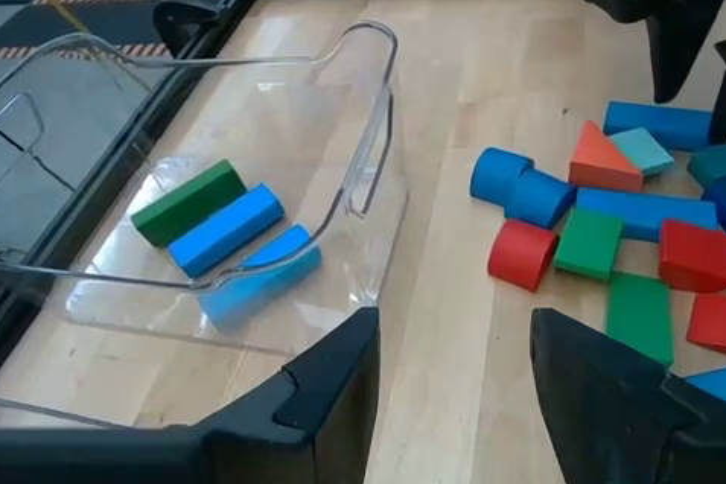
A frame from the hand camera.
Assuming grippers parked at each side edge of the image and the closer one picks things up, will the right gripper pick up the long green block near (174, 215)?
no

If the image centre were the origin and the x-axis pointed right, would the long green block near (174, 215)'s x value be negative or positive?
negative

